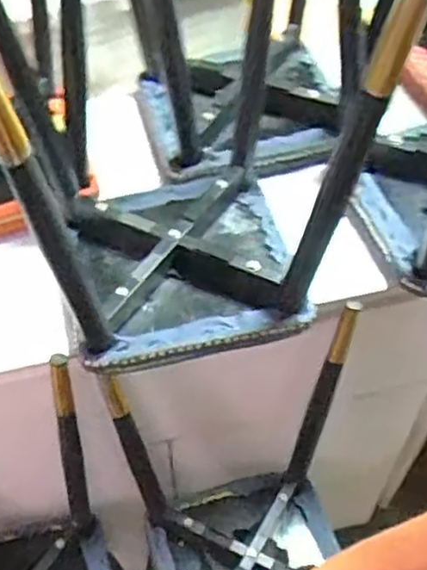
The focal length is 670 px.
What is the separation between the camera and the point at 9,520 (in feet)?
3.477

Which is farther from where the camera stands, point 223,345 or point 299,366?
point 299,366

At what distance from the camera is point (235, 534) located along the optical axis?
1025 mm

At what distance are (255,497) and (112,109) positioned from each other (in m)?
0.716

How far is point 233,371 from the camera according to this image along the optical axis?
0.938m

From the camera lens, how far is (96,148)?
129.5cm

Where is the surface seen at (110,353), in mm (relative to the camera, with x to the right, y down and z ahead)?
(-126, 85, 805)

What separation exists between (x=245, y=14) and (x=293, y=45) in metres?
0.098

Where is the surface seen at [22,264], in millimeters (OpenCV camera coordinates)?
(-283, -26, 990)

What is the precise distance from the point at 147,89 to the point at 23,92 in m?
0.351

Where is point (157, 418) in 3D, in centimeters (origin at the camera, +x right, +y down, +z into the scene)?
(-8.6, 20.6, 100.1)

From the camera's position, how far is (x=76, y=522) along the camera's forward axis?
41.47 inches

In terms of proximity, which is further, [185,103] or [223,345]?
[185,103]

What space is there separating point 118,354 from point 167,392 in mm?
172

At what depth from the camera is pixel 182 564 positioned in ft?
3.364

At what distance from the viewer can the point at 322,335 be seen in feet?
3.055

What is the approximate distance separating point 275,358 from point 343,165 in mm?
334

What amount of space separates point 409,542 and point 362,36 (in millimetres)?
726

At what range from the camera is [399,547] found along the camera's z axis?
0.445 meters

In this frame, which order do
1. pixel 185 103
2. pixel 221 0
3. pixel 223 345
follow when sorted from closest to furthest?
pixel 223 345 → pixel 185 103 → pixel 221 0

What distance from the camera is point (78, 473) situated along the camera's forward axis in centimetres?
99.5

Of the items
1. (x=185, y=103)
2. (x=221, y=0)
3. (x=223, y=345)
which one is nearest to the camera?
(x=223, y=345)
